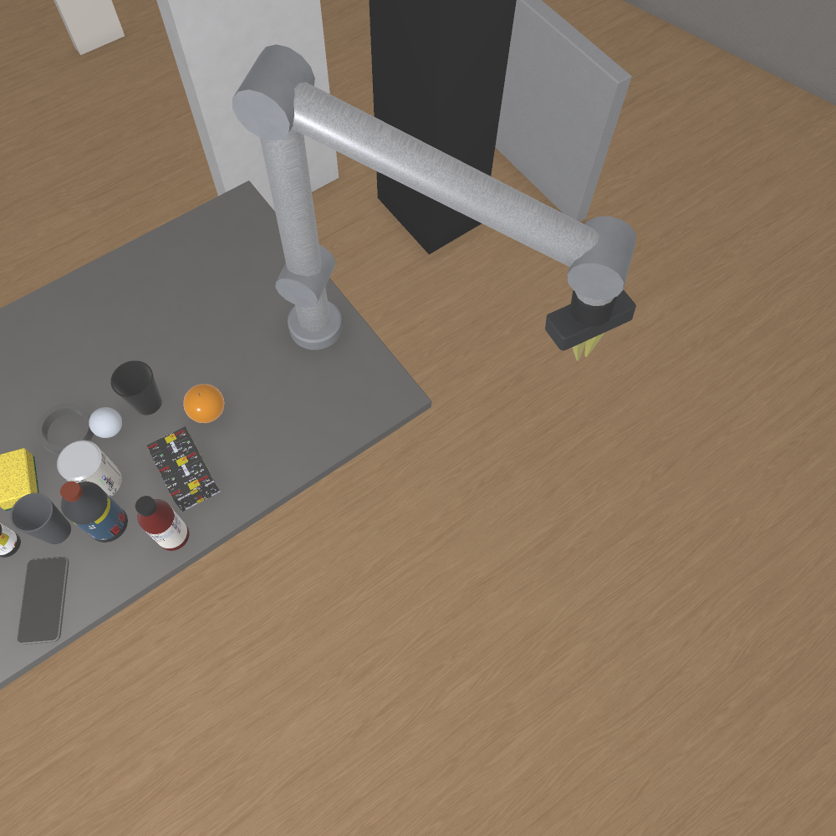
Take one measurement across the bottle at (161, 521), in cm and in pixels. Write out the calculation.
Physical size ≈ 5.3 cm
Edges: (149, 534), (173, 510)
Size in pixels = √((173 - 149)² + (534 - 510)²) = 34 px
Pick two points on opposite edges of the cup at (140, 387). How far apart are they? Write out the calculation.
Physical size ≈ 10.1 cm
Edges: (119, 366), (159, 406)
Size in pixels = √((159 - 119)² + (406 - 366)²) = 57 px
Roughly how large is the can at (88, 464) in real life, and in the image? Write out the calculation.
Physical size ≈ 11.2 cm
Edges: (60, 454), (121, 477)
Size in pixels = √((121 - 60)² + (477 - 454)²) = 65 px
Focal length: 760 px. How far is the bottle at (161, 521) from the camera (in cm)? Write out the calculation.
Depth = focal length · physical size / size in pixels = 760 · 5.3 / 34 = 118.5 cm
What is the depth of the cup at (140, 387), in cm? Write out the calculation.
Depth = focal length · physical size / size in pixels = 760 · 10.1 / 57 = 134.7 cm
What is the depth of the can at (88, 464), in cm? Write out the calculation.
Depth = focal length · physical size / size in pixels = 760 · 11.2 / 65 = 131.0 cm
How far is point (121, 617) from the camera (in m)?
2.123
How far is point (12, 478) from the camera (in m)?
1.340
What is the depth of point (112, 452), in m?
1.408
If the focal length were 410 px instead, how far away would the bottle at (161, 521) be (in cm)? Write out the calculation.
Depth = focal length · physical size / size in pixels = 410 · 5.3 / 34 = 63.9 cm
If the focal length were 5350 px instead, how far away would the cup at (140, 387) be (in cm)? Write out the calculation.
Depth = focal length · physical size / size in pixels = 5350 · 10.1 / 57 = 948.0 cm
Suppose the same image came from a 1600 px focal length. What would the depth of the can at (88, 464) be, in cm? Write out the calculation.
Depth = focal length · physical size / size in pixels = 1600 · 11.2 / 65 = 275.7 cm
